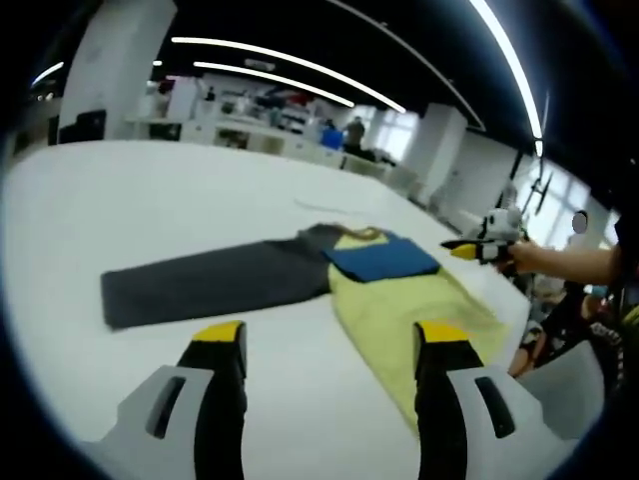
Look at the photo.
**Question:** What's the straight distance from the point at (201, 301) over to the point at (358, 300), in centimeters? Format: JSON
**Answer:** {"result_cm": 20.7}

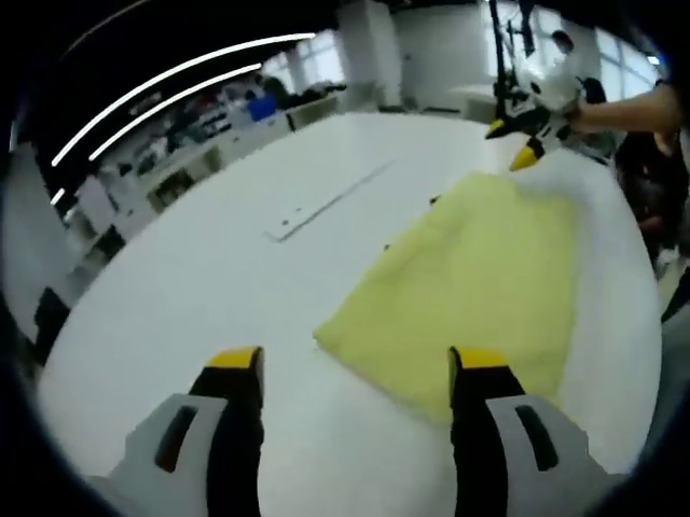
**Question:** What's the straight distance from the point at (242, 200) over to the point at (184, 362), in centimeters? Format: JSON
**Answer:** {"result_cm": 35.8}

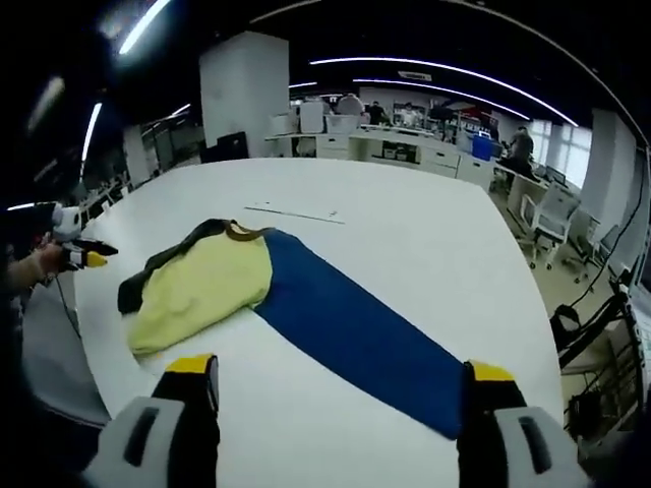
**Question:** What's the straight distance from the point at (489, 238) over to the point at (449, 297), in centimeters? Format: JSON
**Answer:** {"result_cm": 26.9}

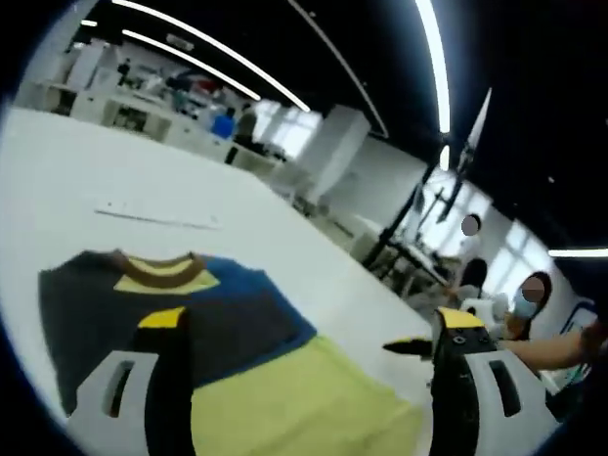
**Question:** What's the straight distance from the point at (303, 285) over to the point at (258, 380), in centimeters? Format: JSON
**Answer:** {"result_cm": 23.7}

